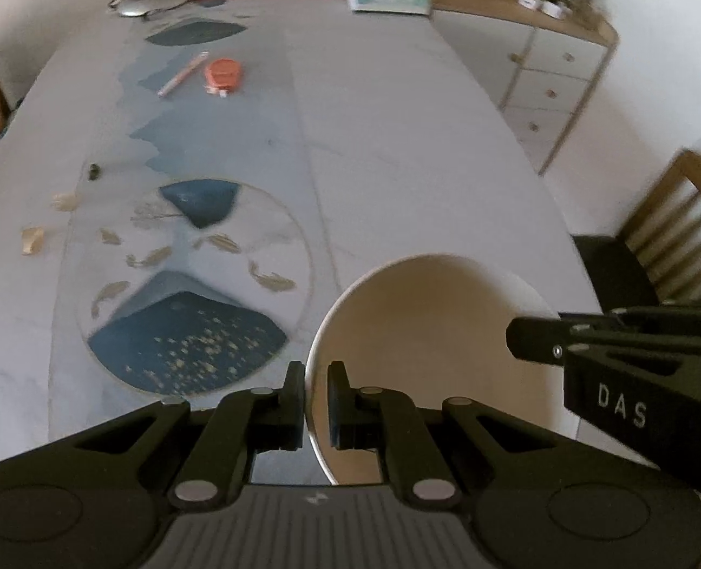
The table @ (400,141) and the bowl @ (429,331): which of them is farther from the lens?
The table

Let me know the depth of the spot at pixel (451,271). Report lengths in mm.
168 mm

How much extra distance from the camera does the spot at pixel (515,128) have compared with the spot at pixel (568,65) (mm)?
207 mm

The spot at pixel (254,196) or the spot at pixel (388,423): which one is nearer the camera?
The spot at pixel (388,423)

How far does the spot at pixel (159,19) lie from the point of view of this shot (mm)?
626 mm

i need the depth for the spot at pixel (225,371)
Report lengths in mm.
338 mm

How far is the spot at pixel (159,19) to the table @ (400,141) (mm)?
581 mm

